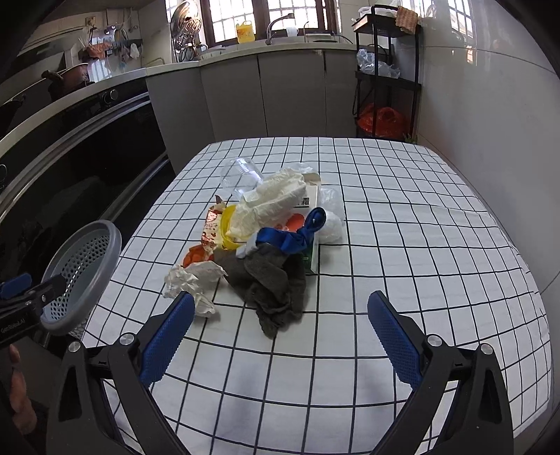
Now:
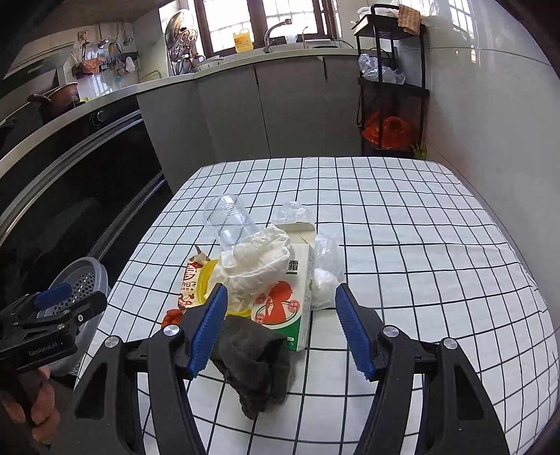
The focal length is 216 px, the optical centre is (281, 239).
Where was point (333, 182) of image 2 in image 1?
[332, 156]
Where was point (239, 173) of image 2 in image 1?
[247, 148]
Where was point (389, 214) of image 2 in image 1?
[380, 182]
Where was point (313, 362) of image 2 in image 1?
[323, 284]
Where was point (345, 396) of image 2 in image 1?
[354, 313]
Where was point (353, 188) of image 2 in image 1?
[349, 161]
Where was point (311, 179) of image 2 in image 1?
[312, 153]
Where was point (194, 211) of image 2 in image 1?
[206, 178]
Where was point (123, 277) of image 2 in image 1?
[138, 233]
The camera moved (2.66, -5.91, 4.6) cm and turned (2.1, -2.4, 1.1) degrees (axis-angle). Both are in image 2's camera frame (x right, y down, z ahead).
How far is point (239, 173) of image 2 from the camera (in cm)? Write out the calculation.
In image 1: (247, 148)
Lens distortion: too large to triangulate
Depth by eye ~ 48.7 cm
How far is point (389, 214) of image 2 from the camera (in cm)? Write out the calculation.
In image 1: (380, 182)
Lens distortion: too large to triangulate
Depth by eye ~ 31.7 cm
